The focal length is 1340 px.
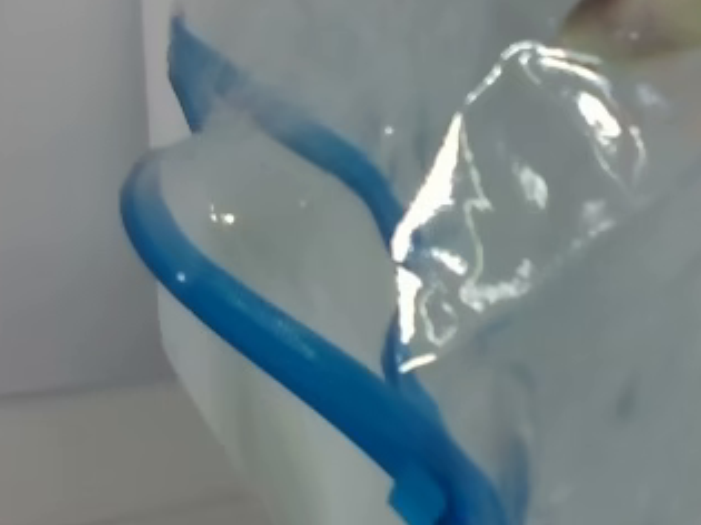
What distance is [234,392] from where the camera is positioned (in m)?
0.68

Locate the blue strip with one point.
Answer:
[274,337]

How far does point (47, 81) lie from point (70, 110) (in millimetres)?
22

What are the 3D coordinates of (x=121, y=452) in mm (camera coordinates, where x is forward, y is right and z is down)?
(1392, -233, 195)

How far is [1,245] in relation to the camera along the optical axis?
0.86 metres

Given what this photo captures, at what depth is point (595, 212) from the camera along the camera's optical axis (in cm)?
32.7

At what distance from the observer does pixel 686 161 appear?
0.989ft

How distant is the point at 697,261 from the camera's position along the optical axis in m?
0.30

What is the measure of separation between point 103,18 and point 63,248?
150mm

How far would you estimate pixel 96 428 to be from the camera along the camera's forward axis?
1366 millimetres

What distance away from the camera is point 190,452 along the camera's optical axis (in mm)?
1427

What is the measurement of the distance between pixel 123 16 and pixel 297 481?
346mm

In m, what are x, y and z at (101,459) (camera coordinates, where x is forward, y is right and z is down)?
(1.387, -0.252, 0.200)

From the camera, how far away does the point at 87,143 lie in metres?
0.84
